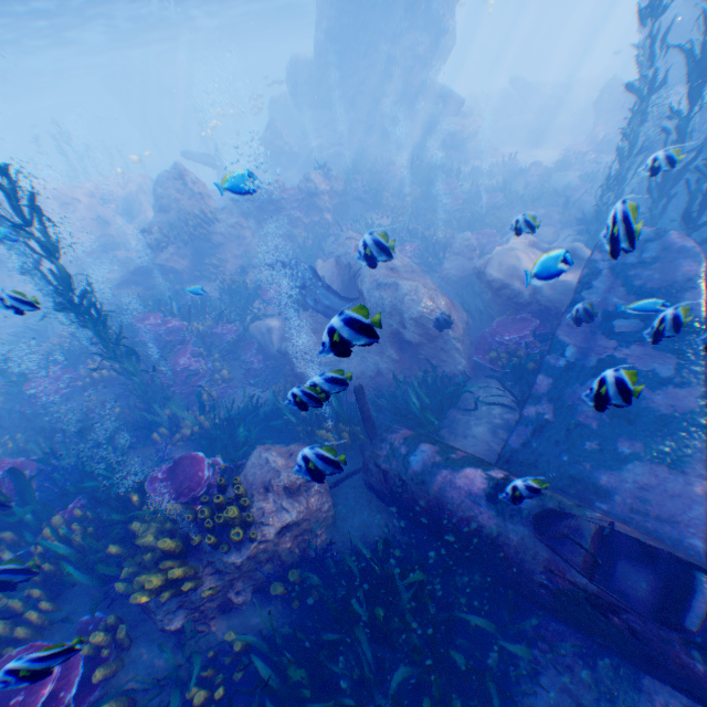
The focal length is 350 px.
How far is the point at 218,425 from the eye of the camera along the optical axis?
8.64 metres

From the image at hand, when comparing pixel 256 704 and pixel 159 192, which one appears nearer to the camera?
pixel 256 704

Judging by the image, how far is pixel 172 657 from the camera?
183 inches

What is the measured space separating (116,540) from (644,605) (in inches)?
284

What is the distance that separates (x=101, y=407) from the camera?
10.0 metres

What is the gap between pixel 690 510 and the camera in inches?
187

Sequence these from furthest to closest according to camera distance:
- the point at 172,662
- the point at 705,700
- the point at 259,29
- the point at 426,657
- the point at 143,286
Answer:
1. the point at 259,29
2. the point at 143,286
3. the point at 172,662
4. the point at 426,657
5. the point at 705,700

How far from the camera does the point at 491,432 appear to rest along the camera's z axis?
23.3 feet

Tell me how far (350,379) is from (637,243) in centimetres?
682

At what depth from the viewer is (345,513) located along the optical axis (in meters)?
6.33

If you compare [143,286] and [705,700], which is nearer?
[705,700]

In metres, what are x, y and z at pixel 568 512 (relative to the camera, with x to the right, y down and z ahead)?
(2.46, 1.81, 4.04)

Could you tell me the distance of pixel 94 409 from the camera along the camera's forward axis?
983 cm

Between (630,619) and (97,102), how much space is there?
10569 cm

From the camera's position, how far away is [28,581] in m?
5.26

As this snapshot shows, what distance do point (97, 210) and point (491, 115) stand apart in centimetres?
3300

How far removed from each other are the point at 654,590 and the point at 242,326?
454 inches

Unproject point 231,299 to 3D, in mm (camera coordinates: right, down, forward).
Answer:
(-4818, -2115, 13953)

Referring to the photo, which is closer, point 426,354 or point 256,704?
point 256,704

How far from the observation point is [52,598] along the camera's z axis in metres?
5.27

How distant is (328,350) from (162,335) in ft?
32.3

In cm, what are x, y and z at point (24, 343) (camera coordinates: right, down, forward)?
(-1312, -42, 1412)

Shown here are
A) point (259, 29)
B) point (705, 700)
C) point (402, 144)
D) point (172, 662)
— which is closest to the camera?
point (705, 700)
